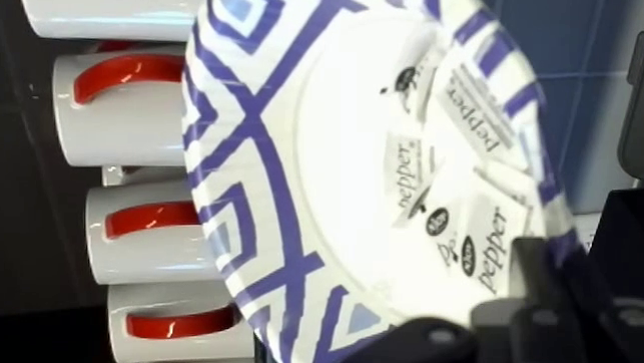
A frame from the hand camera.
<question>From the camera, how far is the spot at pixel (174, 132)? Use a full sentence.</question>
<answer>From the lens, the spot at pixel (174, 132) is about 48.6 cm away.</answer>
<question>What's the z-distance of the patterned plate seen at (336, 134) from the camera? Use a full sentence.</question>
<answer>The camera sees the patterned plate seen at (336, 134) at a depth of 21.6 cm.</answer>
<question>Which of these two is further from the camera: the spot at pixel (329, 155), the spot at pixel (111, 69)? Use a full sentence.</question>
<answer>Seen from the camera, of the spot at pixel (329, 155) and the spot at pixel (111, 69) the further one is the spot at pixel (111, 69).</answer>
